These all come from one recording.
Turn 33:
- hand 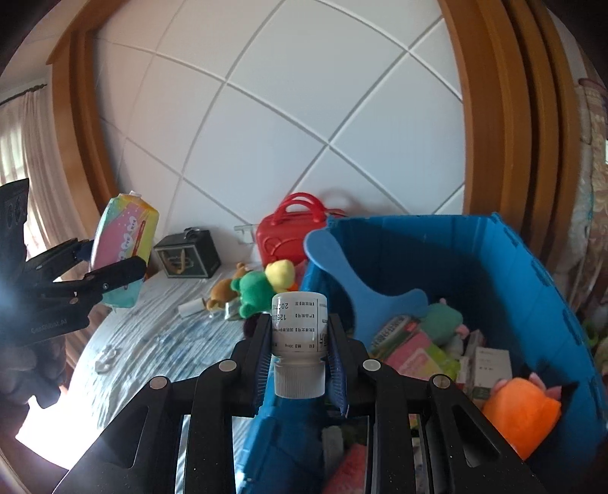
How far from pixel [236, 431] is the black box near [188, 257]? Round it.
~72cm
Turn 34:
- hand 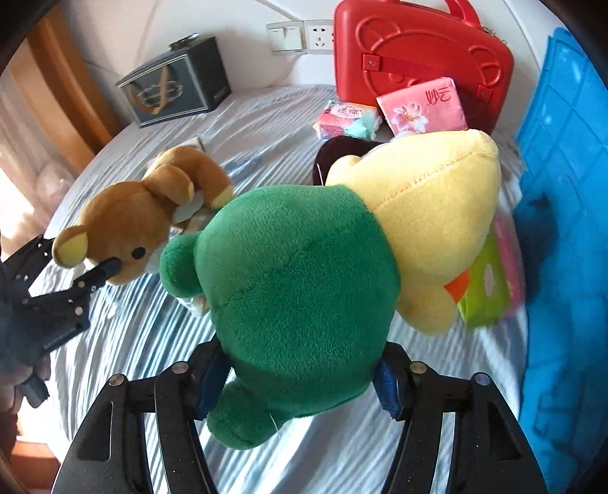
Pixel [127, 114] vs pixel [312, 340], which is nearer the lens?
That's pixel [312, 340].
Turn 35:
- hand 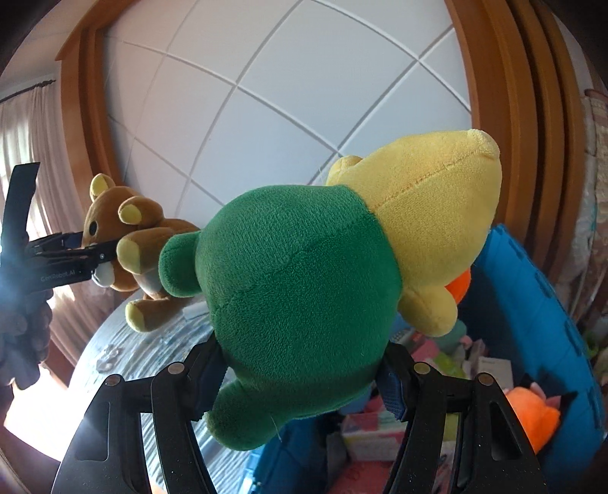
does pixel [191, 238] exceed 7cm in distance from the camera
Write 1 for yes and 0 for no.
1
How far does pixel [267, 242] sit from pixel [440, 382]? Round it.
Looks like 8cm.
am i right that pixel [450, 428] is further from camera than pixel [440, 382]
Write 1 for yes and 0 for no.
1
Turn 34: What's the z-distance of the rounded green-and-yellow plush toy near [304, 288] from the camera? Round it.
Around 8cm.
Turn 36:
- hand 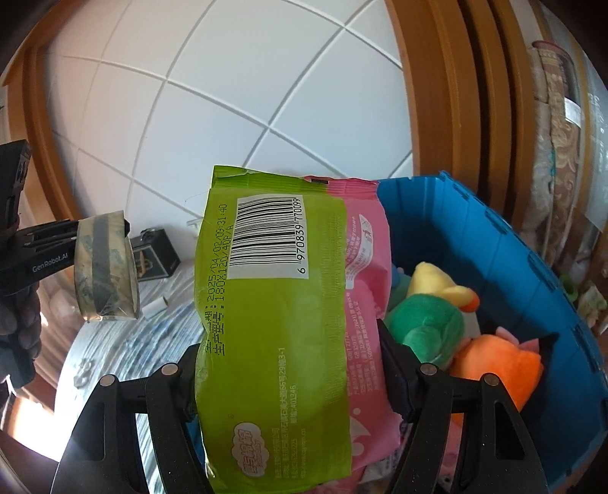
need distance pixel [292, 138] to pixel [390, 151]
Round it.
Roughly 32cm in a straight line.
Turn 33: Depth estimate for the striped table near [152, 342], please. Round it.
Roughly 67cm.
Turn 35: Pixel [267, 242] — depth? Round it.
8cm, roughly.
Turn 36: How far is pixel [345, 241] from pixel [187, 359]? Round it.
About 8cm.
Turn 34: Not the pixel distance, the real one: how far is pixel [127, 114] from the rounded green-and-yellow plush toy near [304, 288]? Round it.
Straight line: 95cm.
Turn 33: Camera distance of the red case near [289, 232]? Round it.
The depth is 69cm.
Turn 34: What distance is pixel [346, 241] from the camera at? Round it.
Looks like 9cm.
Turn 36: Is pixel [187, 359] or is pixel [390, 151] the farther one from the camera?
Pixel [390, 151] sits farther back.
